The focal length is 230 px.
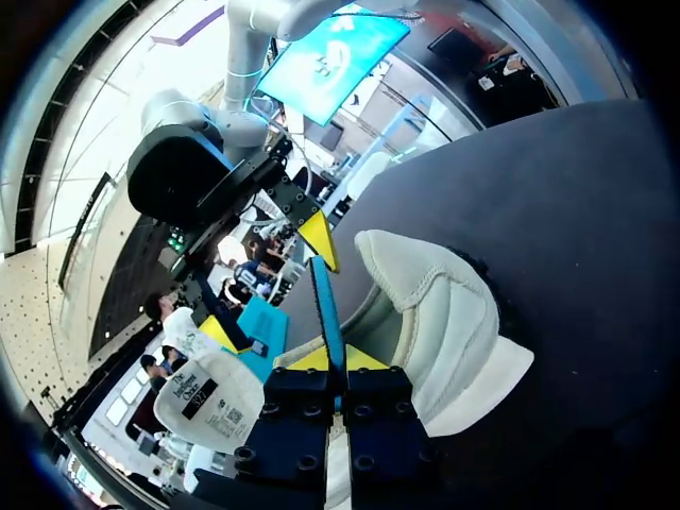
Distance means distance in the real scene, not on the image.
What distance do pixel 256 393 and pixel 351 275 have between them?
353 mm

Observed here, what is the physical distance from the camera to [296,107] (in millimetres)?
1346

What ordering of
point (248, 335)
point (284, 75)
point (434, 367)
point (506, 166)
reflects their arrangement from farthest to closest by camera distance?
point (284, 75), point (248, 335), point (506, 166), point (434, 367)

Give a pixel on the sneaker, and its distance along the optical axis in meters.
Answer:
[441, 308], 0.083 meters

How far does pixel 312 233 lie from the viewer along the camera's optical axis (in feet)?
0.45

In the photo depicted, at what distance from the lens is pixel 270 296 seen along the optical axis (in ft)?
6.82

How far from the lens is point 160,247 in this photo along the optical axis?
522.6 cm

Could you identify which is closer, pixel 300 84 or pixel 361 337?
pixel 361 337

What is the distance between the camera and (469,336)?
8.5 cm

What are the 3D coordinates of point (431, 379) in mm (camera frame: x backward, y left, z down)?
(-82, -41, 52)

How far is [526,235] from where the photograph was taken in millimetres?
143

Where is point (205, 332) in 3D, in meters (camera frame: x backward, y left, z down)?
(-0.137, 0.096, 0.052)

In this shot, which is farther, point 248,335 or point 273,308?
point 273,308

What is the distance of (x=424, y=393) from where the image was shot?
0.08 m

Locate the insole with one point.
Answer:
[325, 303]

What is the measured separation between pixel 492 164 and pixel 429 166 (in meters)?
0.22

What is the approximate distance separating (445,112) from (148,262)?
7.77 m

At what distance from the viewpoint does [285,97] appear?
129.7 centimetres

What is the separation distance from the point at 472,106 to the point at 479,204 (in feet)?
5.82
